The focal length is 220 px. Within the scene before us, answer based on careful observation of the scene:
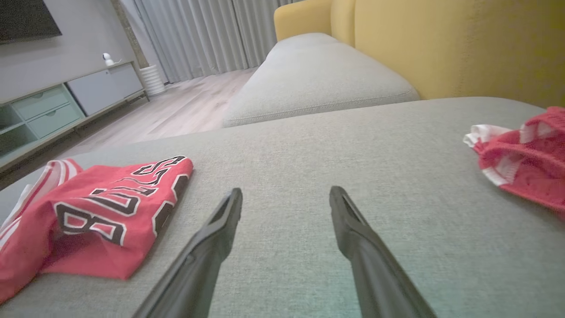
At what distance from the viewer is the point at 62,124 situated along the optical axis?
171.5 centimetres

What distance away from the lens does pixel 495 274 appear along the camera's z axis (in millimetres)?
133

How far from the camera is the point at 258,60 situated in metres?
3.348

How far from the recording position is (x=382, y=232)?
16.8 cm

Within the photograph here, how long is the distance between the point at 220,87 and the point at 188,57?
1.307 meters

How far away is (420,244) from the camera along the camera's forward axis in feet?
0.515

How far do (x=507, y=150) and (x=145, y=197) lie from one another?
0.326 meters

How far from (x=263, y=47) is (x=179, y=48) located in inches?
52.22

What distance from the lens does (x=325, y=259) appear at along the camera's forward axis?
16.0 cm

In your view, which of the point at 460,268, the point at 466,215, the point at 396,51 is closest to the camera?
the point at 460,268

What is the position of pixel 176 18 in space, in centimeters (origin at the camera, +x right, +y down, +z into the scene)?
(-156.0, -230.5, 307.9)

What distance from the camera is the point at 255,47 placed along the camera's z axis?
324.0cm

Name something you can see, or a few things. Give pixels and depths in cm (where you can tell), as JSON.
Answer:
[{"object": "jersey", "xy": [101, 208], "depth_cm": 18.2}, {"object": "red garment", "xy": [521, 159]}, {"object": "yellow backrest", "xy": [441, 48], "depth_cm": 47.8}]

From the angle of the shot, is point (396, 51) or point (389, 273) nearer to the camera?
point (389, 273)

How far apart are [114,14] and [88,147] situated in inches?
80.51

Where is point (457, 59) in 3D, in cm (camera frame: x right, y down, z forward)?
(37.5, -25.2, 45.0)

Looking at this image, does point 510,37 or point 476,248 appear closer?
point 476,248

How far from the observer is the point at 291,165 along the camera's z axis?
0.838 feet
